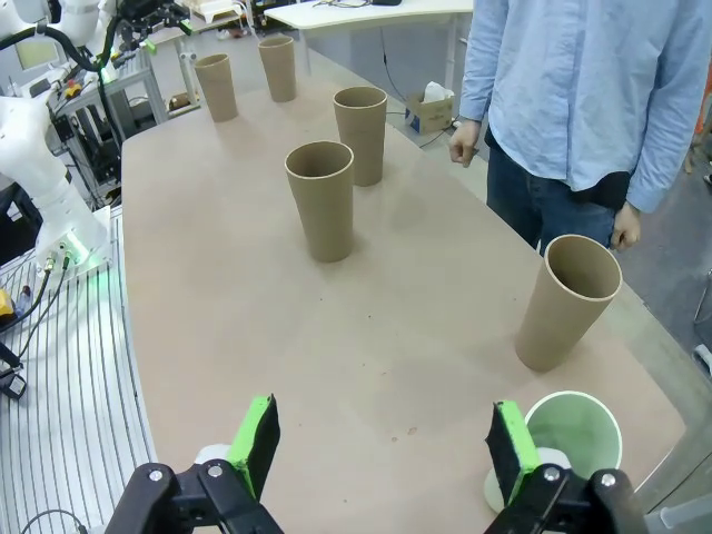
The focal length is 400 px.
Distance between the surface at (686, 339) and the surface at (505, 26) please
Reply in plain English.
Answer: I get 169 cm.
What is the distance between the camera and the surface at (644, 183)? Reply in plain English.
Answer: It's 57 cm away.
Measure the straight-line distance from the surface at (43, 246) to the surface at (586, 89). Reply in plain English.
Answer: approx 117 cm
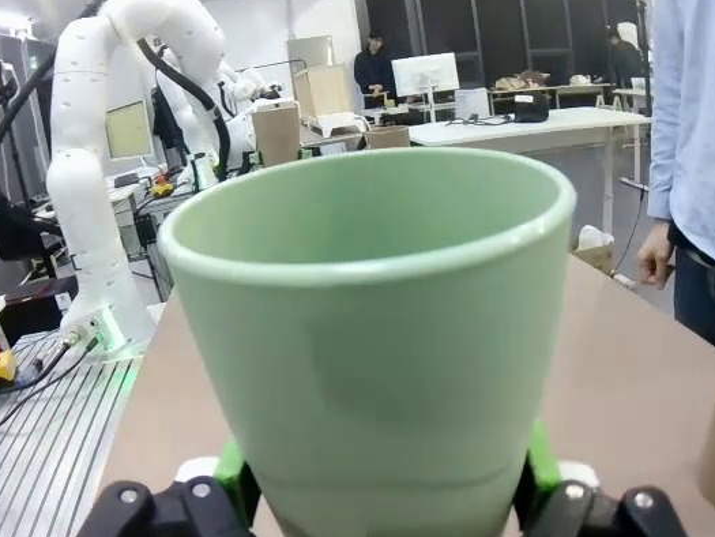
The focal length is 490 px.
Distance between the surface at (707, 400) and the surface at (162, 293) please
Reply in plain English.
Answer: I get 251 cm.
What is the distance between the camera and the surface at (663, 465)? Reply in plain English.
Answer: It's 29 cm away.
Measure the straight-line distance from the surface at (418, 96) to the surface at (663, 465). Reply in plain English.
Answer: approx 582 cm
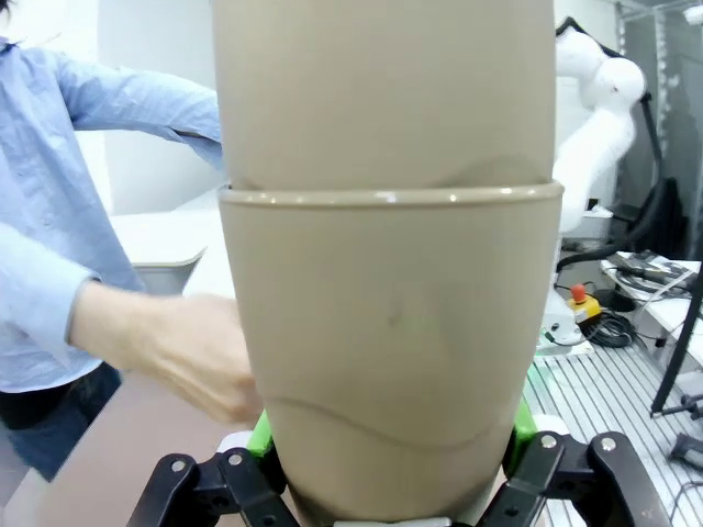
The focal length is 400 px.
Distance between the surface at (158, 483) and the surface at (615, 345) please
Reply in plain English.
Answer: I get 106 cm.
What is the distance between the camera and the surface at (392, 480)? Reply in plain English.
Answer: It's 8 cm away.
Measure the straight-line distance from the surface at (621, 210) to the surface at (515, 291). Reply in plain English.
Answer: approx 310 cm
